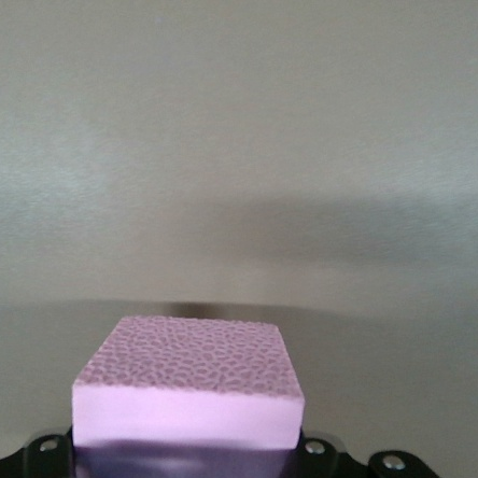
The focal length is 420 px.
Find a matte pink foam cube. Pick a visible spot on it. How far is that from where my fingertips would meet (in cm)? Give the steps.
Where the fingertips would meet: at (192, 420), depth ≈ 16.4 cm
Matte pink foam cube: at (209, 382), depth ≈ 11.2 cm
Ahead = object depth - fingertip depth = 11.2 - 16.4 = -5.2 cm
Right of the fingertips ≈ 0.8 cm
Down from the fingertips ≈ -3.0 cm
Distance = √(ahead² + right² + down²) = √((-5.2)² + 0.8² + (-3.0)²) = 6.1 cm
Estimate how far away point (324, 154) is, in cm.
19.4
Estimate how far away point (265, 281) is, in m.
0.20
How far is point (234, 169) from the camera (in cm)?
19.5
